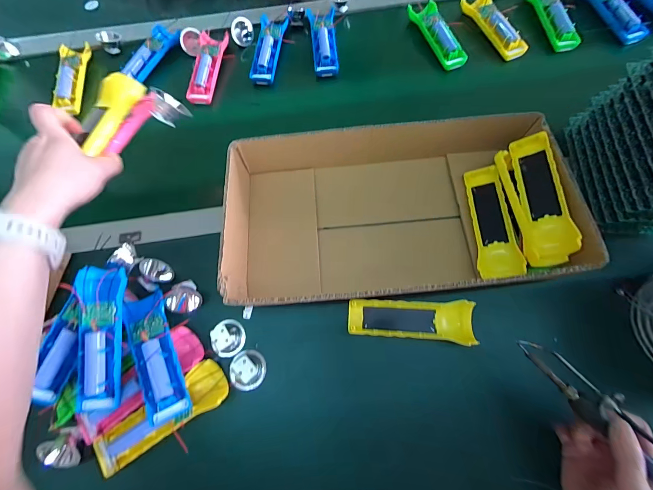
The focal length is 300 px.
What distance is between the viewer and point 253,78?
0.548m

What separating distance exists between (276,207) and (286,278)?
107 mm

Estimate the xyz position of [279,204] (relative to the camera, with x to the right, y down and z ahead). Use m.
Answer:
(-0.071, -0.061, 0.456)

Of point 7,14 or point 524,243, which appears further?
point 7,14

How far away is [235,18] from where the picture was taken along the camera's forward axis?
1.849 feet

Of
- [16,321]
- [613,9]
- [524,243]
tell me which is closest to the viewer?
[16,321]

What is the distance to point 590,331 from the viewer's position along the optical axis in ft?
1.377

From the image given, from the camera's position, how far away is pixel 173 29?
0.582 meters

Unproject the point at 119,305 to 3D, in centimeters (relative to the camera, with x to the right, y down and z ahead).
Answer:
(-24.0, 7.0, 35.1)

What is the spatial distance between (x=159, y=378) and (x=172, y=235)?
232 mm

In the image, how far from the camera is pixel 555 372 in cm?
30.4

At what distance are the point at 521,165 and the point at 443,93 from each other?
0.731 feet

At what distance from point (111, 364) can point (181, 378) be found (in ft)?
0.256

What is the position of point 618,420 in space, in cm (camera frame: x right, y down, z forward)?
(26.4, 15.8, 27.3)

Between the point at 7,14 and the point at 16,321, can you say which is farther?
the point at 7,14

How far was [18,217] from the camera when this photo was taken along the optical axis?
0.832ft

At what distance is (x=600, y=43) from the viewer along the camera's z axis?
1.805 feet

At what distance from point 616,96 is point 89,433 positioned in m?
0.745

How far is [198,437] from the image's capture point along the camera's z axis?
38.1 cm

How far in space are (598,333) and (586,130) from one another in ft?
0.912

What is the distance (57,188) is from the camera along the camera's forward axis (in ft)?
0.947

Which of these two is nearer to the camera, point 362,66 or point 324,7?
point 324,7

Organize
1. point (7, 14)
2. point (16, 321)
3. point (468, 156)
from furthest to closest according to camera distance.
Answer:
1. point (7, 14)
2. point (468, 156)
3. point (16, 321)
